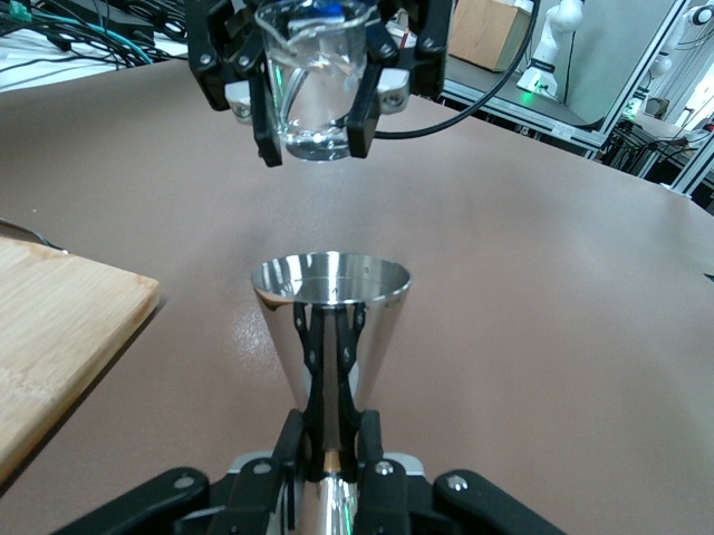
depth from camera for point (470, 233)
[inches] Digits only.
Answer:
20.6
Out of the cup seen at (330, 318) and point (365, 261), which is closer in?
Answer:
cup seen at (330, 318)
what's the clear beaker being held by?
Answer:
a black robot gripper
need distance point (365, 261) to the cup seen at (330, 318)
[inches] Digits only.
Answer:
1.8
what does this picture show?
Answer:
two black grippers over a brownish table, one holding a shiny metal jigger-like cup and the other holding a clear beaker.
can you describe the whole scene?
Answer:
it looks like a robotics workspace with a smooth brownish tabletop, where a gripper in front holds a shiny metal cup and another gripper across from it holds a clear beaker. part of a light wooden board is on the left, and there are tangled cables at the back. white robot arms and metal framing can be seen in the upper right.
